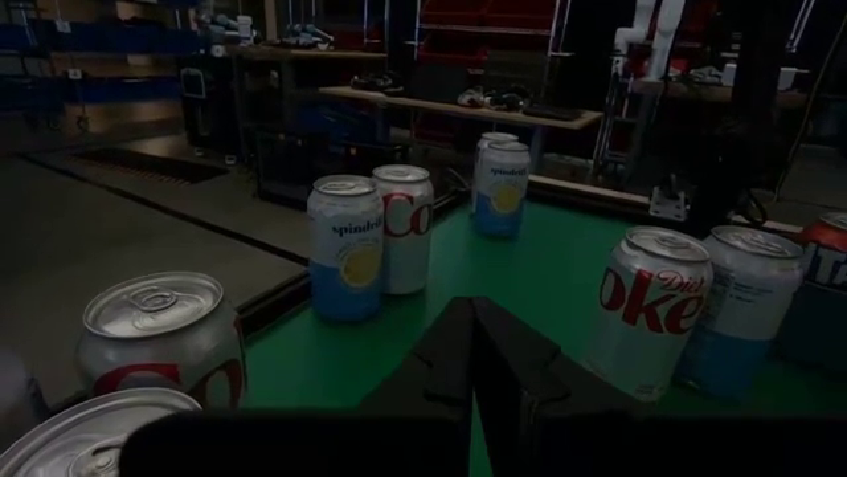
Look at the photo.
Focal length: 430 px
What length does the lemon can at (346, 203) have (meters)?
0.128

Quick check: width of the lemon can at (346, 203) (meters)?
0.059

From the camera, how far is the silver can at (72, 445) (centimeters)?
12.5

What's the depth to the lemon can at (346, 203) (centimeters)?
34.3

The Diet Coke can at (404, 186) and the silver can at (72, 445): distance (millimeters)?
299

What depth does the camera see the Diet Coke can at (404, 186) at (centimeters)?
38.9

